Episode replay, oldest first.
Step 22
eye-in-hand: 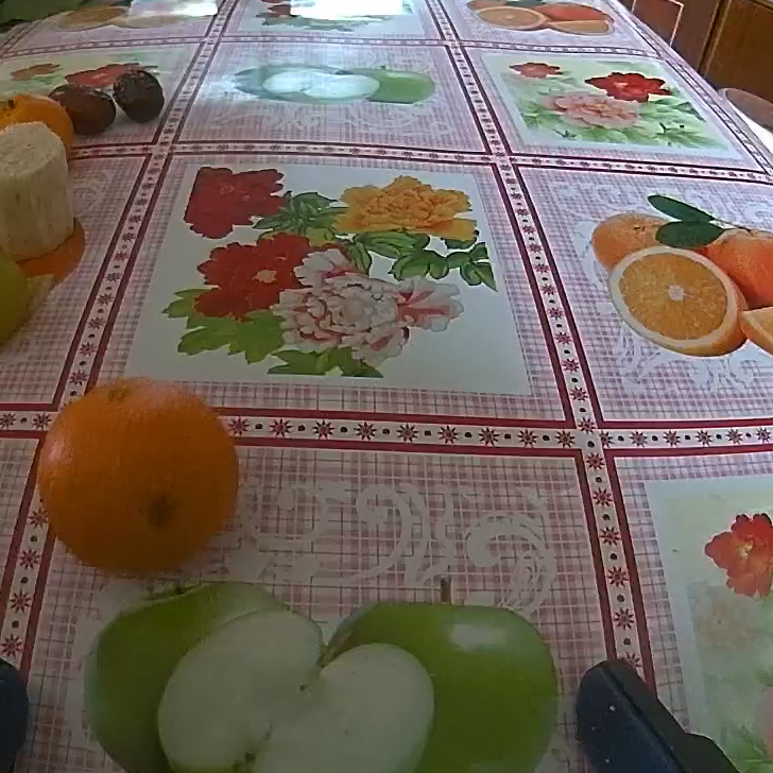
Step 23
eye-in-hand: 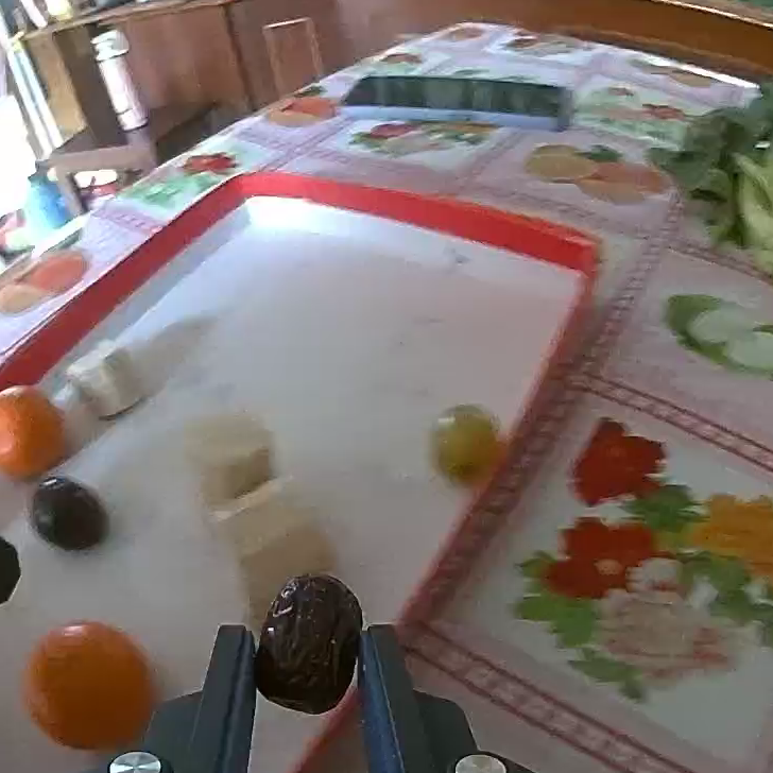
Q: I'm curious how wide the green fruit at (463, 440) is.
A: 2.3 centimetres
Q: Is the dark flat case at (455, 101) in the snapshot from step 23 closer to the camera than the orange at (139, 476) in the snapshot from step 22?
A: No
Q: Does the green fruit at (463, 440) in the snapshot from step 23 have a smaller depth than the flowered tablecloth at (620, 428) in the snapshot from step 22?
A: No
